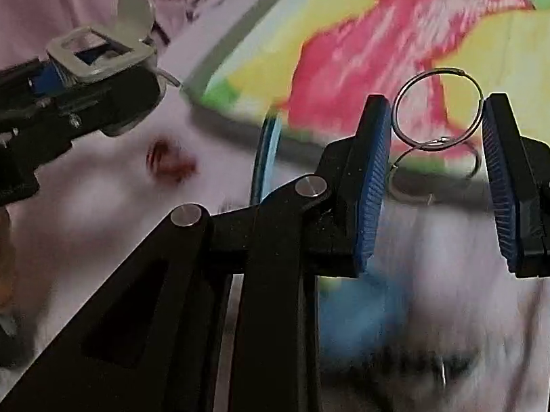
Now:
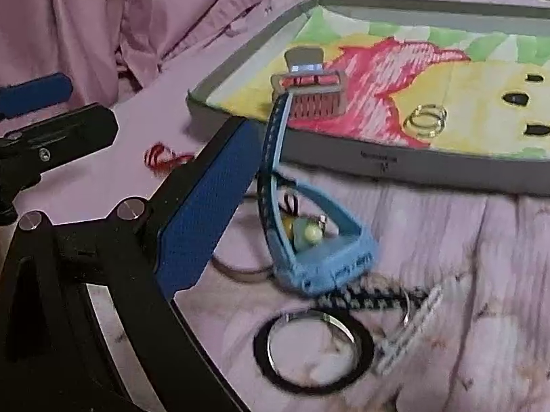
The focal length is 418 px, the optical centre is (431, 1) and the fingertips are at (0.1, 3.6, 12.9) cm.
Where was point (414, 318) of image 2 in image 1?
[448, 394]
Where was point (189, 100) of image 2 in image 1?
[183, 89]
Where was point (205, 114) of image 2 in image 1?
[198, 107]
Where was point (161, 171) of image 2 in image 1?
[165, 180]
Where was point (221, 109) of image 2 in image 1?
[218, 97]
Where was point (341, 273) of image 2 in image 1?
[362, 339]
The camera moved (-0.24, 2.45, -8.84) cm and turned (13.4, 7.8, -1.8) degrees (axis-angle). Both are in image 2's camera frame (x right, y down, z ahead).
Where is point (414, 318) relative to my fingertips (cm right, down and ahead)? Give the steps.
Same point in image 1: (448, 394)
Lens distortion: too large to triangulate
Estimated depth ~ 15.9 cm
Right of the camera ~ -0.8 cm
Down from the camera ~ 15.4 cm
From the fingertips = (right, down, depth) - fingertips = (-0.8, 15.4, 15.9) - (0.1, 3.6, 12.9) = (-0.9, 11.8, 3.0) cm
Would closing now pinch that exact spot? no
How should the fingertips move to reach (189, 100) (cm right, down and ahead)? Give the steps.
Same point in image 1: (183, 89)
Lens distortion: large, but it mostly cancels out here
Corrected for the turn = (183, 89) rotated by (-13.4, -7.8, 1.8) degrees = (67, 204)
Disparity in x = 67 - 189 = -122 px
Pixels from centre = 67 - 431 = -364 px
Depth = (focal length * move right - pixels from centre * move ahead) / disparity = (418 * (-0.24) - (-364) * (-8.84)) / (-122) = (-100.32 - 3217.76) / (-122) = -3318.08 / (-122) = 27.2 cm
Right of the camera ~ -18.3 cm
Down from the camera ~ 7.6 cm
From the fingertips = (right, down, depth) - fingertips = (-18.3, 7.6, 27.2) - (0.1, 3.6, 12.9) = (-18.4, 4.0, 14.3) cm
Would closing now pinch that exact spot? no
